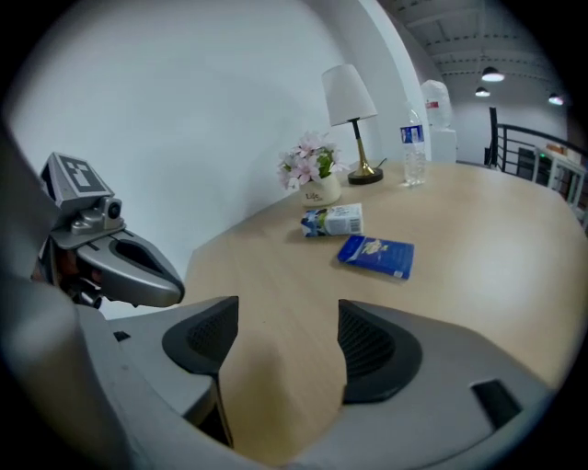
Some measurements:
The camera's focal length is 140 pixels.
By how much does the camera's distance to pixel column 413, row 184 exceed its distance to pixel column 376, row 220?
6.0 centimetres.
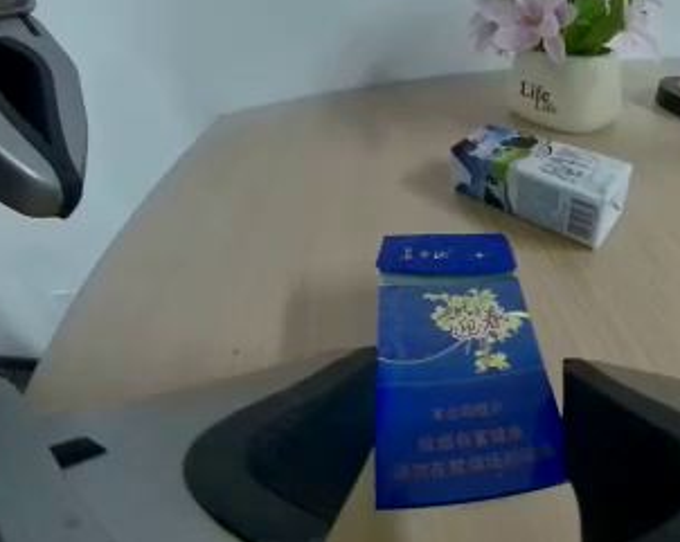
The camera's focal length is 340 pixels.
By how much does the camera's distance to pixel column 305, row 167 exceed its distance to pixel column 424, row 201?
9.2 centimetres.
